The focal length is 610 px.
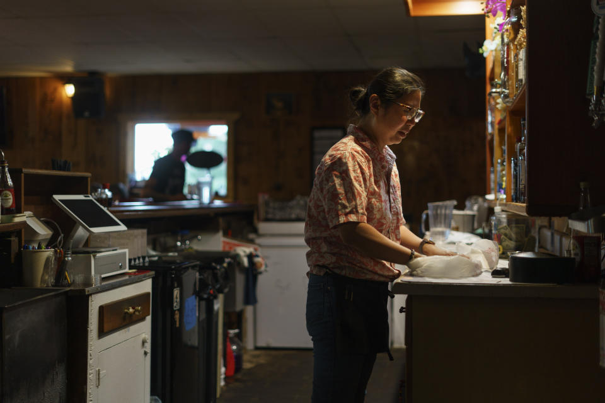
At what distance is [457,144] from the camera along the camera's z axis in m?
6.74

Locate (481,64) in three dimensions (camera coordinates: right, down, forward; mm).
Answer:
(1418, -1084, 4863)

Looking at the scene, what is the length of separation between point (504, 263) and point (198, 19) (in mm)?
3397

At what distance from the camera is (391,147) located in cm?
651

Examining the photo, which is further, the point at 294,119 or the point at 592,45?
the point at 294,119

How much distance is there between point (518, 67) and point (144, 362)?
1939 millimetres

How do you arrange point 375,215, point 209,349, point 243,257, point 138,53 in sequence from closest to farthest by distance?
point 375,215, point 209,349, point 243,257, point 138,53

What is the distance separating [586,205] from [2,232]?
6.37ft

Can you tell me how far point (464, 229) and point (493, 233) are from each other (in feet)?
4.38

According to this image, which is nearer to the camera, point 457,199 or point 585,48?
point 585,48

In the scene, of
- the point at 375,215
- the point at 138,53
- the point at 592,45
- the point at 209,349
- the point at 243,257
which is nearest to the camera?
the point at 592,45

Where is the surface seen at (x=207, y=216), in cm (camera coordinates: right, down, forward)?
(-71, 12, 461)

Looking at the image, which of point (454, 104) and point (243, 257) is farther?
point (454, 104)

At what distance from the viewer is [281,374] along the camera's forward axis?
14.3ft

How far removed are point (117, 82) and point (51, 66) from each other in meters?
0.80

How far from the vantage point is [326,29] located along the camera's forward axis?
17.1 feet

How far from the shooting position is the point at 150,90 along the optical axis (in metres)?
7.27

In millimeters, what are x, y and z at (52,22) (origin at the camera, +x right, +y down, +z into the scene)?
(-2037, -1456, 5012)

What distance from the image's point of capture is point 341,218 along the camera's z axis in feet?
5.50

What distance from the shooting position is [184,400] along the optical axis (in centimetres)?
304

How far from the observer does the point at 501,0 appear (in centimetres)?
264

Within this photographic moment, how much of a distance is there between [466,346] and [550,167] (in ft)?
1.80

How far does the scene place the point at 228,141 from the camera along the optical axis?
7.11 meters
